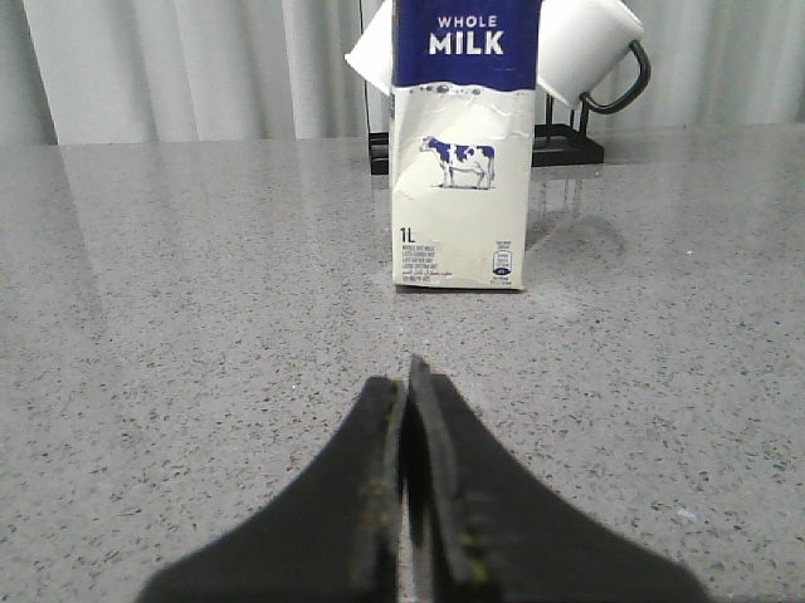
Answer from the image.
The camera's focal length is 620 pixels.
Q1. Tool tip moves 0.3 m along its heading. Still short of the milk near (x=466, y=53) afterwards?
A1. Nope

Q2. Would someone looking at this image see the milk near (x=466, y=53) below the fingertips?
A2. Nope

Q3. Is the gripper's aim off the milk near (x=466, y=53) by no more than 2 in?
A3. Nope

